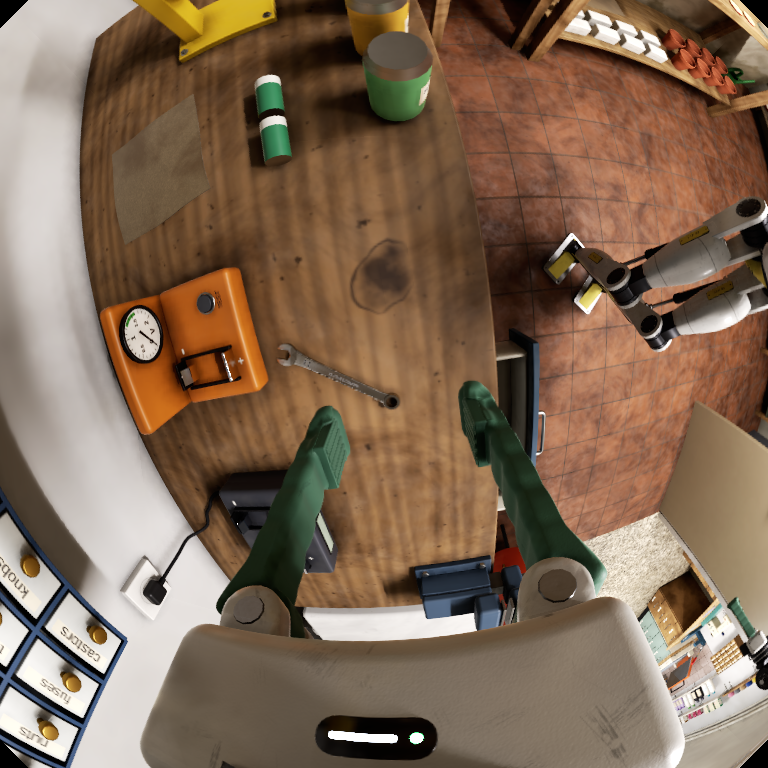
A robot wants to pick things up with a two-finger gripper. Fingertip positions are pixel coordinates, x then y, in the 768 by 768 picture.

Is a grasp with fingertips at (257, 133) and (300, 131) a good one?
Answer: Yes

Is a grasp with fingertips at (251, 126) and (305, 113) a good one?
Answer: No

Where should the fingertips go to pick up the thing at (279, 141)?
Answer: [[259, 149], [299, 137]]

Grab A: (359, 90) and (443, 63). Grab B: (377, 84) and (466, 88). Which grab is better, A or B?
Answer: A

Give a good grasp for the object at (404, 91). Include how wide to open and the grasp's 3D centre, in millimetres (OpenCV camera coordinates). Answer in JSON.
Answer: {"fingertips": [[353, 71], [441, 72]], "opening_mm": 86, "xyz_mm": [13, -303, 196]}

